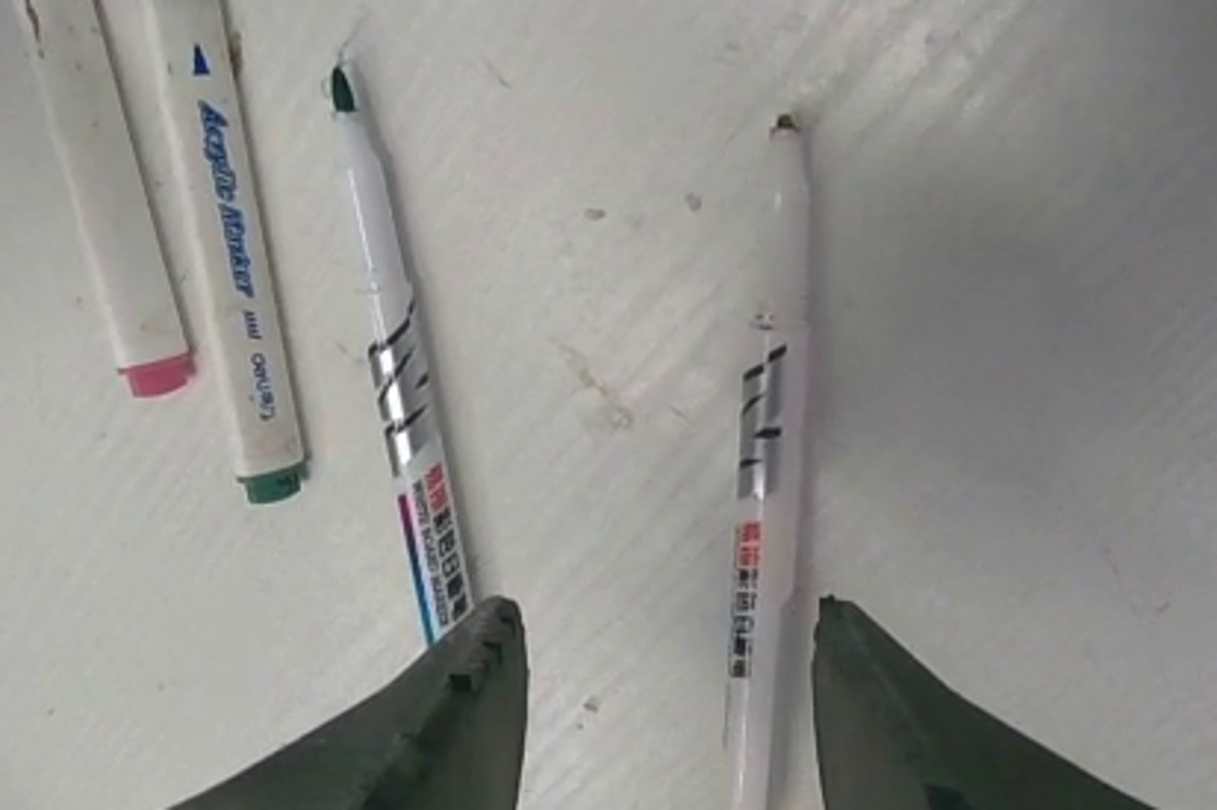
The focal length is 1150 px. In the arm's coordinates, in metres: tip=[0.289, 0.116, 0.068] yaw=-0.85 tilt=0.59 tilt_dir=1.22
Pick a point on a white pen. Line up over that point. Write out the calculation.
White pen: at (773, 434)
Going straight down, the gripper lands at: (758, 500)
Gap right in the picture ≈ 0.002 m
Gap up in the picture ≈ 0.011 m
Picture right, in the arm's axes = (cos(yaw), sin(yaw)) = (cos(-0.85), sin(-0.85)) = (0.660, -0.751)
Picture up, in the arm's axes = (-sin(yaw), cos(yaw)) = (0.751, 0.660)
Move = gap right × picture right + gap up × picture up = 0.002 × (0.660, -0.751) + 0.011 × (0.751, 0.660) = (0.010, 0.006) m
New position = tip + move = (0.289, 0.116) + (0.010, 0.006) = (0.299, 0.122) m
Length of the move = √(0.010² + 0.006²) = 0.012 m
Lined up before moving (within 0.02 m)? 0.012 < 0.02, so yes
